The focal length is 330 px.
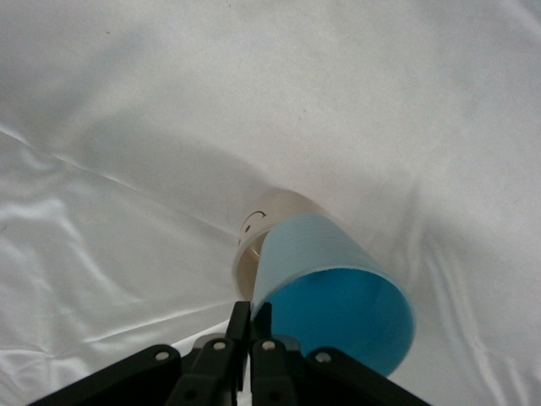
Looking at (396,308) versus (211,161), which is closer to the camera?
(396,308)

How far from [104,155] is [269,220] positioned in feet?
0.536

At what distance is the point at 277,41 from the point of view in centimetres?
27.5

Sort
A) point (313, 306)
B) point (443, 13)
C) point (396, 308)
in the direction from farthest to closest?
point (443, 13), point (313, 306), point (396, 308)

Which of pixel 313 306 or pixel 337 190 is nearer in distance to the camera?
pixel 313 306

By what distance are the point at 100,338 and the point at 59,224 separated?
14.2 centimetres

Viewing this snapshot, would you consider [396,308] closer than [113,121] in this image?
Yes

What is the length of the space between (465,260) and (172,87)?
34.9 cm

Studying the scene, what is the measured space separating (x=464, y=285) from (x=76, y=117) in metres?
0.434

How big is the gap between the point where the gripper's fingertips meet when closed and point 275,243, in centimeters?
5.1

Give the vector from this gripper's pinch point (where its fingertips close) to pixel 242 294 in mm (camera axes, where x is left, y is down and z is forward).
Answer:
(16, 12, 110)

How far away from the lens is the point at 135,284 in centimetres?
34.8

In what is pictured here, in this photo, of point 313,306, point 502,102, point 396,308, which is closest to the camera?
point 396,308

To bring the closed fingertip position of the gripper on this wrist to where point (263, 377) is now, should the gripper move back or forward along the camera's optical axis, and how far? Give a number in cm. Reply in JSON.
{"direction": "back", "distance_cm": 7.1}

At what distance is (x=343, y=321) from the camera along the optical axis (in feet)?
0.671

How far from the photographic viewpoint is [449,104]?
30.0 centimetres

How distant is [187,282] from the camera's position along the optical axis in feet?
1.149

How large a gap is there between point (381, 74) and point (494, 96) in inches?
4.34

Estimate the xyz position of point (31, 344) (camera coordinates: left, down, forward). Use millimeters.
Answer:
(273, 156, 368)

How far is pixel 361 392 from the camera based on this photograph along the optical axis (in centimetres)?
9.3

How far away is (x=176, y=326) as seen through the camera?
369mm

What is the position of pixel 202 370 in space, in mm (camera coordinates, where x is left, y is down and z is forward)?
(21, 50, 99)

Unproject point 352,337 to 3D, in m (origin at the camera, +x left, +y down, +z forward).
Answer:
(-0.047, 0.078, 0.194)

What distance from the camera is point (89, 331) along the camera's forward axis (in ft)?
1.200

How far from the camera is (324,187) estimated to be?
32.2 centimetres

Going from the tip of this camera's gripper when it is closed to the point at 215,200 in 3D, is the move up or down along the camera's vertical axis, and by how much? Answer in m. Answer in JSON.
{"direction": "up", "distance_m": 0.069}

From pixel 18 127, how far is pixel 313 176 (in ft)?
0.884
